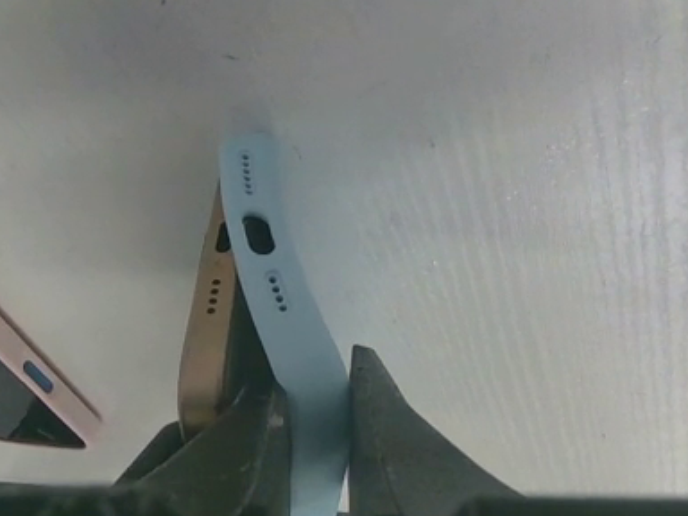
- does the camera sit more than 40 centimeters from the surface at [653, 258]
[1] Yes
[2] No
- 2
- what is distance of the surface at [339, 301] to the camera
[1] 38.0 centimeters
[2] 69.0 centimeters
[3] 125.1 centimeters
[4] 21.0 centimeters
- 4
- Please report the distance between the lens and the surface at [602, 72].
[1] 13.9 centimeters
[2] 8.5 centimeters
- 1
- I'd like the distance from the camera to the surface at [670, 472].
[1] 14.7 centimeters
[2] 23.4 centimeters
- 2
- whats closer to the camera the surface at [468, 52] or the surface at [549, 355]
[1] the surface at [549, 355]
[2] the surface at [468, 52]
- 2
